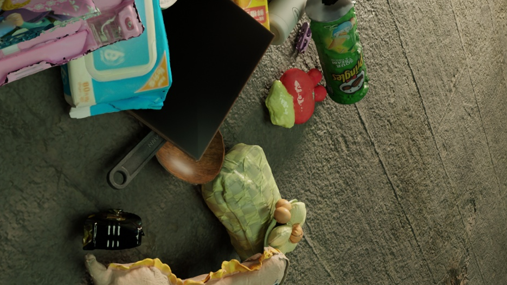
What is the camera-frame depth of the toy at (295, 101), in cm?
79.9
